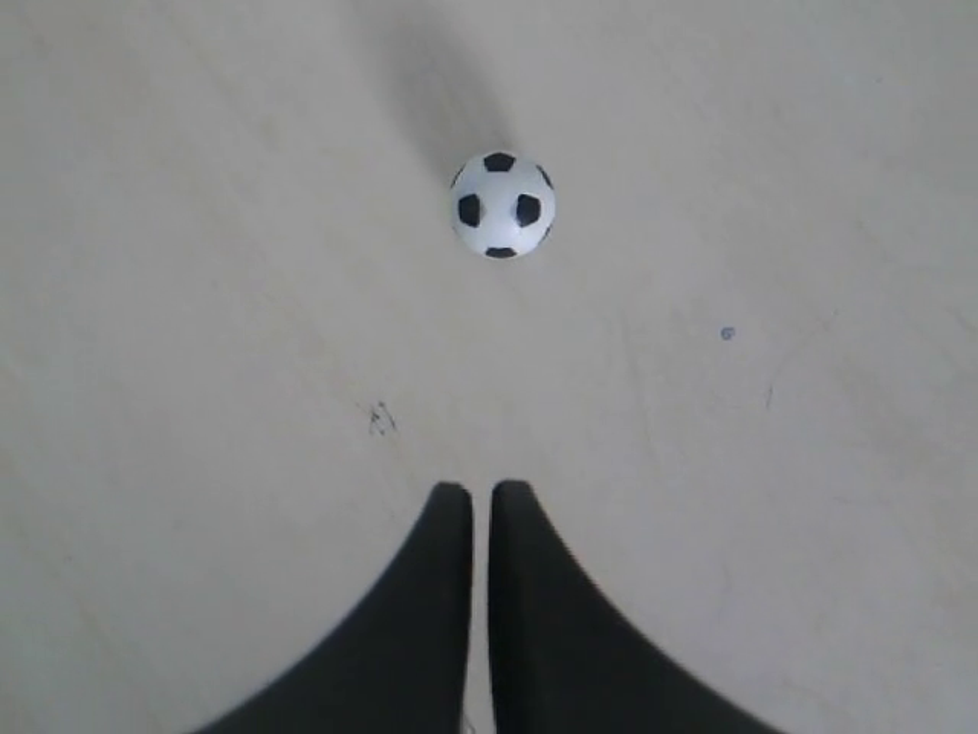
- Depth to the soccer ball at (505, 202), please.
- 9.0 in
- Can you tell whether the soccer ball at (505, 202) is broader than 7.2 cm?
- No
